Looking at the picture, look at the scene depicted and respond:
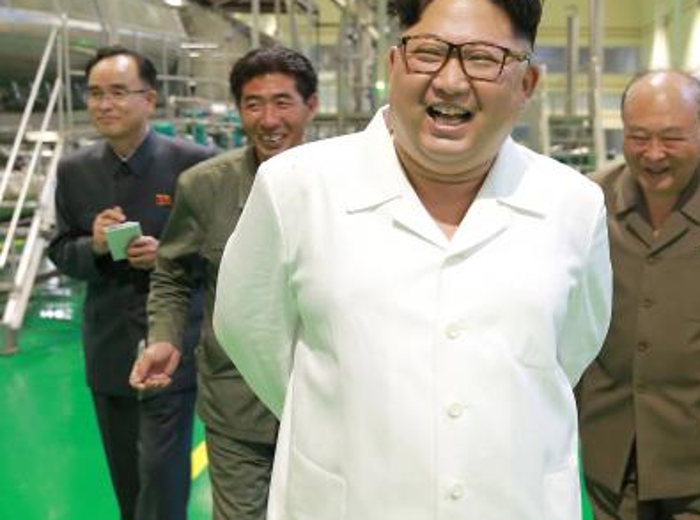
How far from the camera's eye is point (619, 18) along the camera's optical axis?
34731 millimetres

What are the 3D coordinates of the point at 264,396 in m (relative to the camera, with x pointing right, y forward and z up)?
(-0.16, 1.88, -0.27)

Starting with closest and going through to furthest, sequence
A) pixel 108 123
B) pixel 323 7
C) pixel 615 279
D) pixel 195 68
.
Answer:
pixel 615 279 < pixel 108 123 < pixel 195 68 < pixel 323 7

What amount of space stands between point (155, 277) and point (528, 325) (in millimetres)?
1870

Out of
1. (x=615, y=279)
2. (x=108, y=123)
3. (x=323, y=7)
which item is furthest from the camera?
(x=323, y=7)

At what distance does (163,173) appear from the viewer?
3643 millimetres

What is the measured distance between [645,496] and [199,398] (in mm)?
1404

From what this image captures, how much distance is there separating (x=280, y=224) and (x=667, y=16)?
32.7 m

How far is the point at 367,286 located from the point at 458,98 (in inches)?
13.4

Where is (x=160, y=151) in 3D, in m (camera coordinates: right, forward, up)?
(-0.71, 3.66, 0.41)

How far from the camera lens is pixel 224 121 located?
12895mm

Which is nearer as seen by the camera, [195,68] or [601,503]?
[601,503]

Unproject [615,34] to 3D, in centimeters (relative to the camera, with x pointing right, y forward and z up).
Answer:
(1018, 3503, 865)

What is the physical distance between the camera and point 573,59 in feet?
46.1

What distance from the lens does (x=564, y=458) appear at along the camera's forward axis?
159cm

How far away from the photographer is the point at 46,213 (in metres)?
9.19

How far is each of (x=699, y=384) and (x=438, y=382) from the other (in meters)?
1.55

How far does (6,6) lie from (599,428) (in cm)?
859

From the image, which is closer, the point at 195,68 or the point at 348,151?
the point at 348,151

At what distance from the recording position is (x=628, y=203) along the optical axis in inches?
111

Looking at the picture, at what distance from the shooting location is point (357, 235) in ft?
5.04

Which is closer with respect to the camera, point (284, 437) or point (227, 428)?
point (284, 437)

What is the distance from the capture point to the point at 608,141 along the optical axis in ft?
107
